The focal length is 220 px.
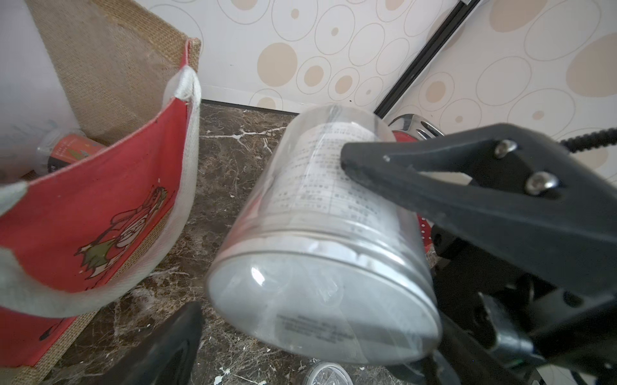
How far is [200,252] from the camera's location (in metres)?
0.329

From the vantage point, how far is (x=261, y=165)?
0.474 metres

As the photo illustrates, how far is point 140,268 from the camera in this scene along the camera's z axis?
184 millimetres

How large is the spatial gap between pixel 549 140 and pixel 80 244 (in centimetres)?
27.5

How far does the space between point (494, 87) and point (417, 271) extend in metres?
0.708

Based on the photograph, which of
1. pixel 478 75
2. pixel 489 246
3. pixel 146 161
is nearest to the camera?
pixel 489 246

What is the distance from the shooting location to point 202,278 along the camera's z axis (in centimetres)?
31.2

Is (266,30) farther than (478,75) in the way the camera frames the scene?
No

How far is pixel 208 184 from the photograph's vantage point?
39.4 cm

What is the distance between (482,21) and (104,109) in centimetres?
84.2

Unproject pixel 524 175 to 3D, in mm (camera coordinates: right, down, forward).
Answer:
(76, -6, 75)

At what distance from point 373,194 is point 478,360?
0.055m

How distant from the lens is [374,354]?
0.083 meters

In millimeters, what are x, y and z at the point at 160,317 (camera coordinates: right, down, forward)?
(-182, 147, 270)

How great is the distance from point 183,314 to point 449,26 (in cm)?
83.4

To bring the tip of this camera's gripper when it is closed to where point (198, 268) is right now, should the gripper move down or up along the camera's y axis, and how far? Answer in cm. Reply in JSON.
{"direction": "down", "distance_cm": 5.4}

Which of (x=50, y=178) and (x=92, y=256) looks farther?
(x=92, y=256)

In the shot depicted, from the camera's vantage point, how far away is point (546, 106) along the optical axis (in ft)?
1.566

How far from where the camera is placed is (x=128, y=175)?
148mm

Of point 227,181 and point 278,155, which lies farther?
point 227,181

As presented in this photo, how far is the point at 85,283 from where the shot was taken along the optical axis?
0.195 m

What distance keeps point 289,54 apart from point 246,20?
0.393 ft

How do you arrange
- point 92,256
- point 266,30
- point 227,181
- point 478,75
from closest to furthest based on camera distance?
point 92,256 → point 227,181 → point 266,30 → point 478,75

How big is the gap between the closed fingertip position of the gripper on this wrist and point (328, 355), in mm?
18

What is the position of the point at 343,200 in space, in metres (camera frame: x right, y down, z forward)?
(0.013, 0.003, 0.076)

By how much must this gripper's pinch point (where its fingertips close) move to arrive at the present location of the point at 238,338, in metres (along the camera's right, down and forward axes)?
(-0.092, 0.136, 0.198)

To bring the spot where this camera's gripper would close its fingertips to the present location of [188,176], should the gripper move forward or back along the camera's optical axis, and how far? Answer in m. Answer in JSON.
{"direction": "forward", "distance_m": 0.111}
